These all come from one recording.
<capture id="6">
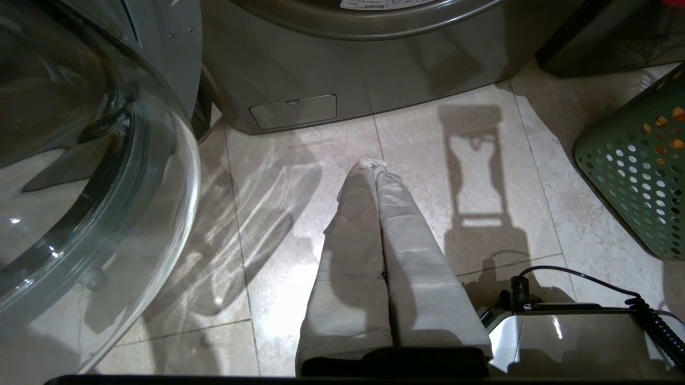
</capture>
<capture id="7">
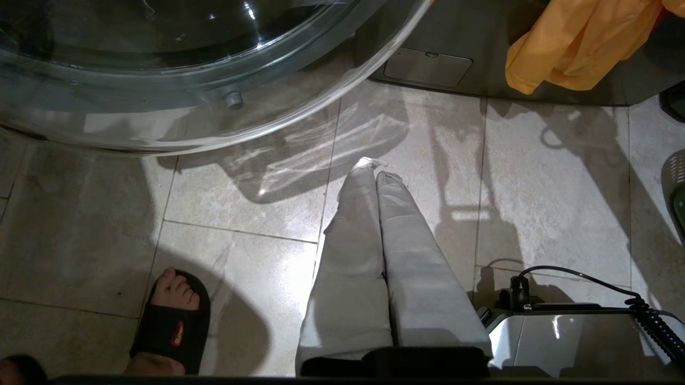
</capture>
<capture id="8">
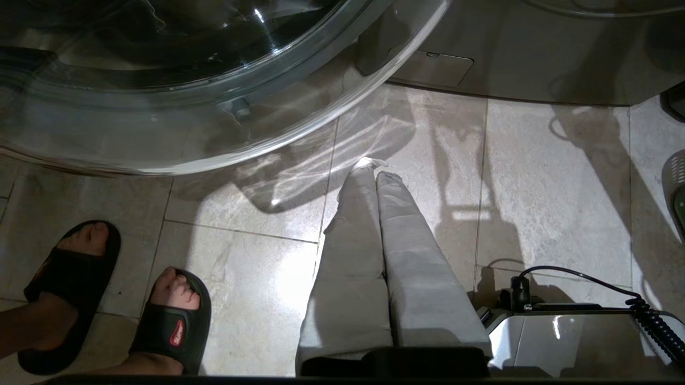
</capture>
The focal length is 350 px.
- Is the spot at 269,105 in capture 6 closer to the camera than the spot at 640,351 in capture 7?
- no
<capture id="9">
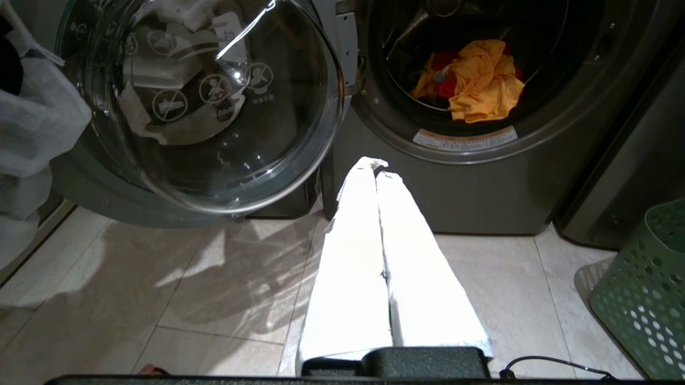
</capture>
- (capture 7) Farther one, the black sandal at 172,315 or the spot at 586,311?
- the black sandal at 172,315
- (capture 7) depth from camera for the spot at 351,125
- approx. 79.1 cm
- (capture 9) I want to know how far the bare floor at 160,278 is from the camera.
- approx. 97.3 cm
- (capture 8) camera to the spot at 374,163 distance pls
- approx. 77.4 cm
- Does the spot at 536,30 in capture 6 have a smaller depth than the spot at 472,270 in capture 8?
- yes
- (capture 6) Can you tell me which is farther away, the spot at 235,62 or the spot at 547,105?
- the spot at 547,105
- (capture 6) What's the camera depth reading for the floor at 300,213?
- approx. 74.9 cm
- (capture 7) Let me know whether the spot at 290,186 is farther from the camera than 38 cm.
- yes
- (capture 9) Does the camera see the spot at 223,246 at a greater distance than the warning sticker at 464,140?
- yes
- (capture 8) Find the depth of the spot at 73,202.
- approx. 75.2 cm
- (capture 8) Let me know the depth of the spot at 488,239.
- approx. 74.6 cm
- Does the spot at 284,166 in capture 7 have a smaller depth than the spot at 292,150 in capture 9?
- no
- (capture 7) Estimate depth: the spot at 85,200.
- approx. 75.3 cm
